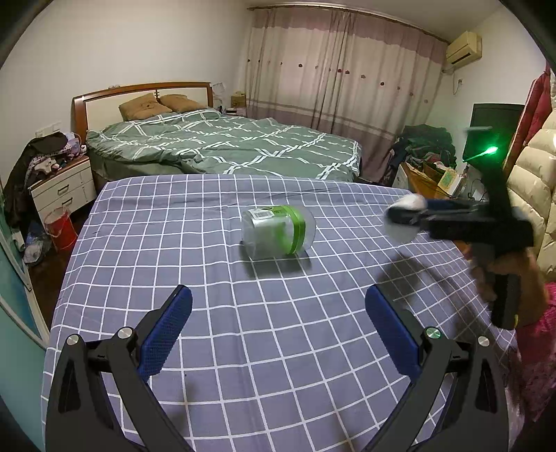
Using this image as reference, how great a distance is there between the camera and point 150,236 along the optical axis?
233mm

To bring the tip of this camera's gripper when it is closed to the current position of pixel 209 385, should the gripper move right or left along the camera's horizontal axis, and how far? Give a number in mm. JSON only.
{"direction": "left", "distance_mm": 47}

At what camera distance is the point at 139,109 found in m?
1.49

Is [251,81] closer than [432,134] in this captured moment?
No

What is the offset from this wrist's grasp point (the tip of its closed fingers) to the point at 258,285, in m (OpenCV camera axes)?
(-0.017, 0.020, 0.072)

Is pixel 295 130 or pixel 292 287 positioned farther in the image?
pixel 295 130

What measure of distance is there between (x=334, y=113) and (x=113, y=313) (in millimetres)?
3078

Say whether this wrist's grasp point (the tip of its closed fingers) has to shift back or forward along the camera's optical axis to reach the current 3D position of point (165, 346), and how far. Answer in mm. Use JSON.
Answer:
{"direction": "back", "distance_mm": 59}

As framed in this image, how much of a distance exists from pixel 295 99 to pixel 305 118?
32.4cm

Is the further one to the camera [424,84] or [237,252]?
[424,84]

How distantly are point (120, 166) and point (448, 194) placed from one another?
7.622ft

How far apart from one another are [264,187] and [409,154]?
213.9 centimetres

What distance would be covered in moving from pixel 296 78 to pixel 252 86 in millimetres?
712

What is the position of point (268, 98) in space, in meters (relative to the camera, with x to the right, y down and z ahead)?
(-0.113, -1.955, 2.771)

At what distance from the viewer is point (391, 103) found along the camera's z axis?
2.16 metres

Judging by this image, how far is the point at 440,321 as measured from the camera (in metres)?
0.18

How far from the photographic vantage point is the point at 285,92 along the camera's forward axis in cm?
264.4

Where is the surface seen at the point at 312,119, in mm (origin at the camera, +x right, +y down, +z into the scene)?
(515, -1550, 2705)

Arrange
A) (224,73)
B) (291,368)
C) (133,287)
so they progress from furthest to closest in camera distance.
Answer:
(224,73) → (133,287) → (291,368)

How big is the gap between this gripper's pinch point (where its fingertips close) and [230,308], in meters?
0.07

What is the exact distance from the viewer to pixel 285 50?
2.30m

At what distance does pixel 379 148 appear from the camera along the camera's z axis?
2.49 m

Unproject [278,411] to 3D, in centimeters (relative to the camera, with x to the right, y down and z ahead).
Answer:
(0.2, 12.6, 10.8)

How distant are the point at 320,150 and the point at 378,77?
1.91 metres

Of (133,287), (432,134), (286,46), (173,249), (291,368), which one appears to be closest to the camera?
(291,368)

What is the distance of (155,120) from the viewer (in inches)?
58.23

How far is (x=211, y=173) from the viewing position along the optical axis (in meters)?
0.85
